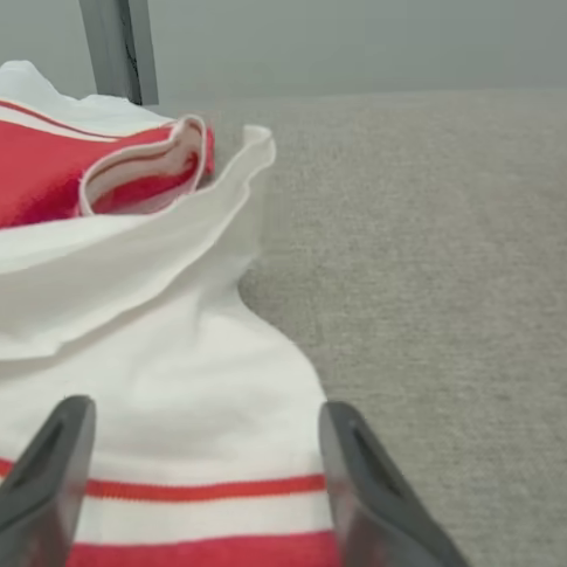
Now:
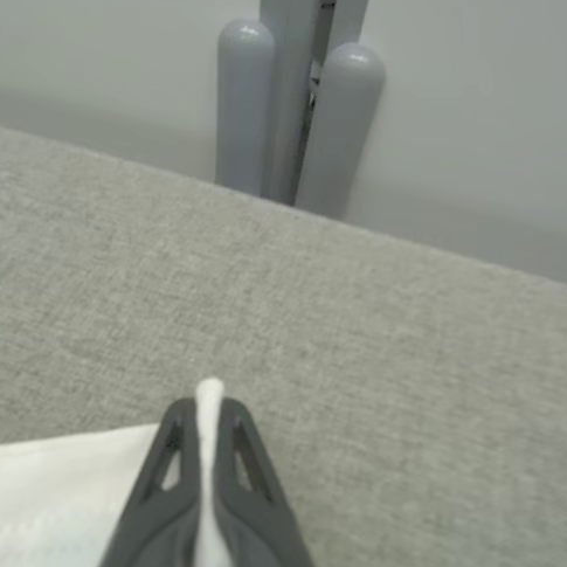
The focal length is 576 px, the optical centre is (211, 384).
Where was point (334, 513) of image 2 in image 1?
[226, 106]
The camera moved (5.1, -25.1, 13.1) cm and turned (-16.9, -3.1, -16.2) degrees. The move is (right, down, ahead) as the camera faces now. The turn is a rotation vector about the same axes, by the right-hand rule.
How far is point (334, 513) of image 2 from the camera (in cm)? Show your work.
In image 1: (226, 106)
Lens distortion: small
With the camera's turn undone = (226, 106) rotated by (16.9, 3.1, 16.2) degrees = (386, -122)
Disparity in y = -122 - 513 = -635 px
Pixels from centre = -122 - 384 = -506 px
Depth = (focal length · move down - pixels from centre · move ahead) / disparity = (576 · (-25.1) - (-506) · 13.1) / (-635) = (-14457.6 - (-6628.6)) / (-635) = -7829 / (-635) = 12.3 cm
